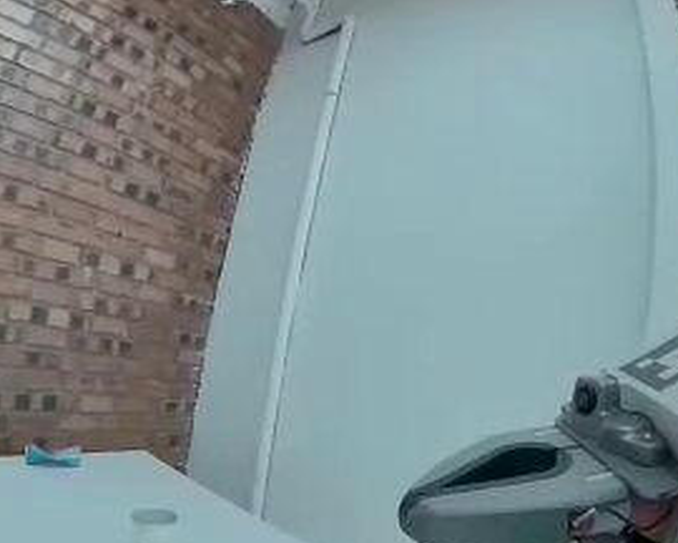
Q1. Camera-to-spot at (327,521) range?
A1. 84 centimetres

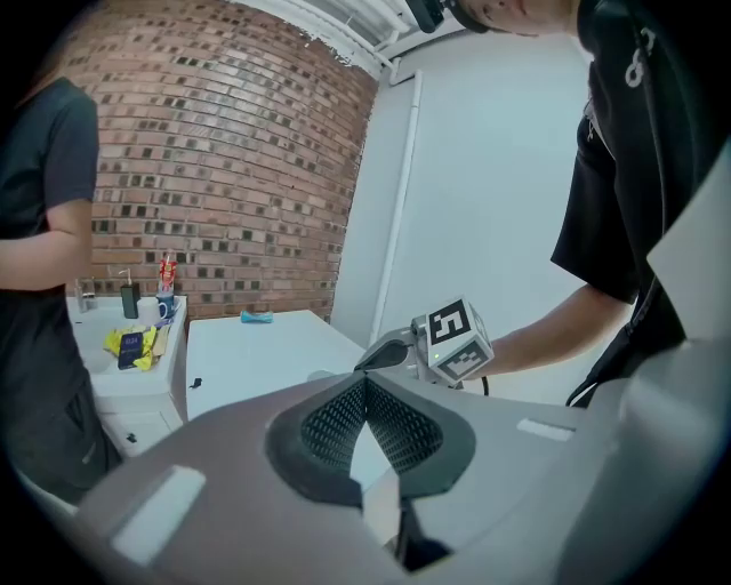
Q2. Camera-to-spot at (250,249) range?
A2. 73 centimetres

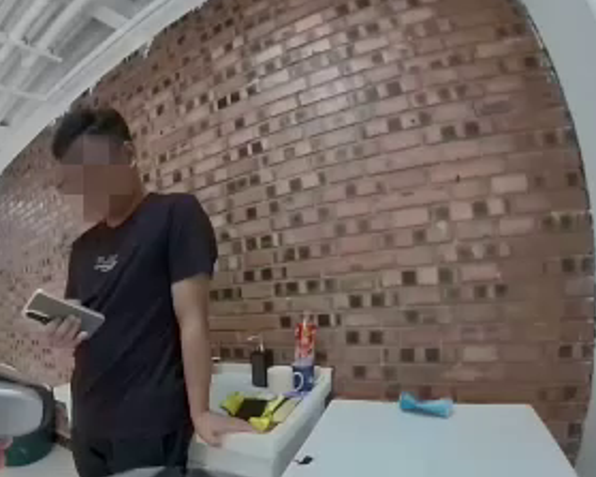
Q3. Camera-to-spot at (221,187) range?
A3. 131 centimetres

